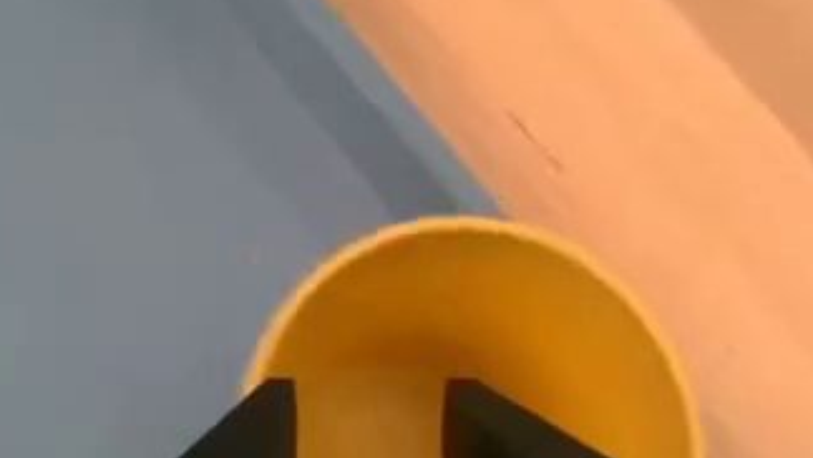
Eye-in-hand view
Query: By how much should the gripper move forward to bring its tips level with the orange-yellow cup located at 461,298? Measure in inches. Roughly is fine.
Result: Around 2 in
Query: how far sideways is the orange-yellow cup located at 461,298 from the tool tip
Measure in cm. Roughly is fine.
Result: Right 2 cm
